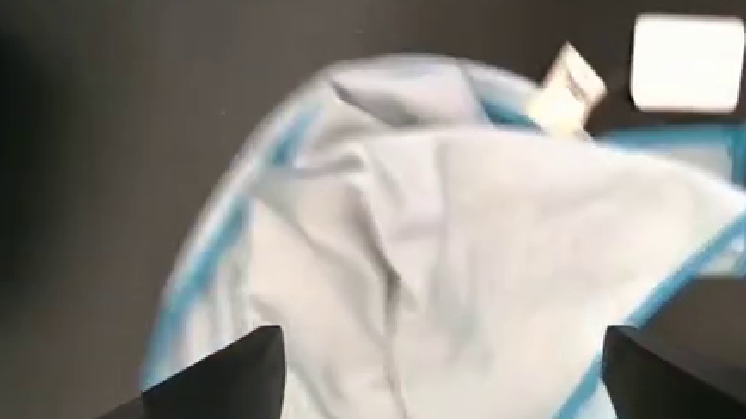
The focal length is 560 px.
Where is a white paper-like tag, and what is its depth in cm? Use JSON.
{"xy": [568, 97], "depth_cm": 24.0}
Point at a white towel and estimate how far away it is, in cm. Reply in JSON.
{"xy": [442, 239], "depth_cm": 21.4}
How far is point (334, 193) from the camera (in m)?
0.20
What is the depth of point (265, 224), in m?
0.21
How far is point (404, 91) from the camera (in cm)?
21.7
